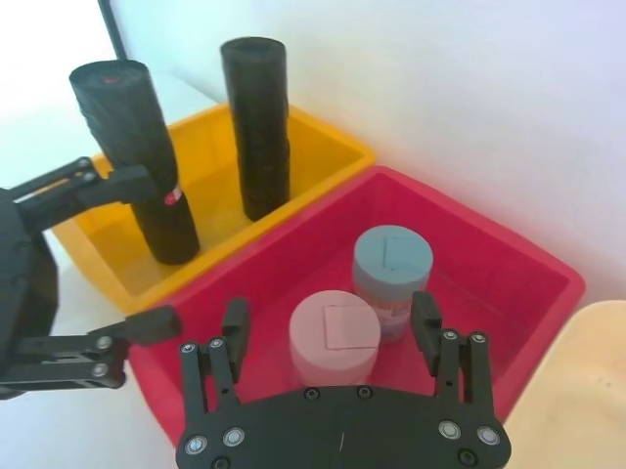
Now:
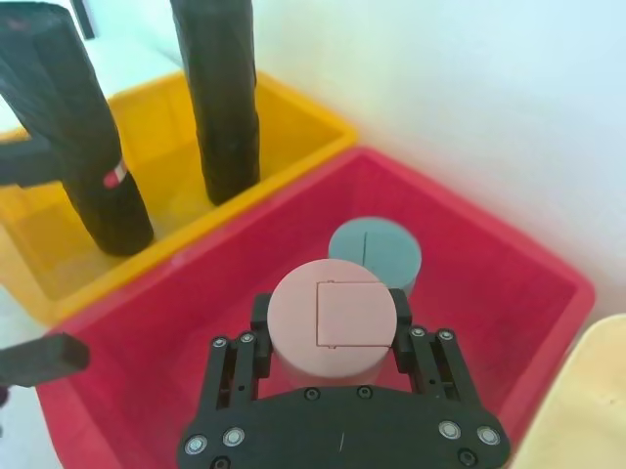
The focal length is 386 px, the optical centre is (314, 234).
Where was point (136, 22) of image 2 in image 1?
[173, 60]
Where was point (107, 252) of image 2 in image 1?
[161, 261]
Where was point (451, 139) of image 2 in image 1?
[457, 157]
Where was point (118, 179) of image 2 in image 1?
[175, 198]
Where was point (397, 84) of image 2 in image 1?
[408, 111]
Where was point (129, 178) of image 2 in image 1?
[183, 197]
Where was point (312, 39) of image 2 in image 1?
[333, 74]
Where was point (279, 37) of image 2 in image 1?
[304, 72]
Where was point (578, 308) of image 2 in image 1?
[568, 297]
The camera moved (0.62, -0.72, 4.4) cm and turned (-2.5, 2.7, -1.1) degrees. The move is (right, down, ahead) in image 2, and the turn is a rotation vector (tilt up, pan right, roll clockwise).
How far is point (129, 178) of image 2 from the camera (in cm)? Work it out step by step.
Match in image 1: (183, 197)
Lens distortion: small
Corrected for the turn = (183, 197) rotated by (2.5, -2.7, 1.1) degrees = (163, 176)
Shift in x = 163 − 129 = 34 px
Pixels from centre = 163 − 314 = -151 px
Depth = (focal length × move right − pixels from centre × move ahead) ÷ shift = (386 × 0.62 − (-151) × 4.4) ÷ 34 = (239.32 − (-664.4)) ÷ 34 = 903.72 ÷ 34 = 26.6 cm
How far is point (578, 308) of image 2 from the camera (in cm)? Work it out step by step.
Match in image 1: (568, 297)
Lens distortion: small
Corrected for the turn = (568, 297) rotated by (2.5, -2.7, 1.1) degrees = (540, 283)
Shift in x = 540 − 578 = -38 px
Pixels from centre = 540 − 314 = 226 px
Depth = (focal length × move right − pixels from centre × move ahead) ÷ shift = (386 × 0.62 − 226 × 4.4) ÷ (-38) = (239.32 − 994.4) ÷ (-38) = -755.08 ÷ (-38) = 19.9 cm
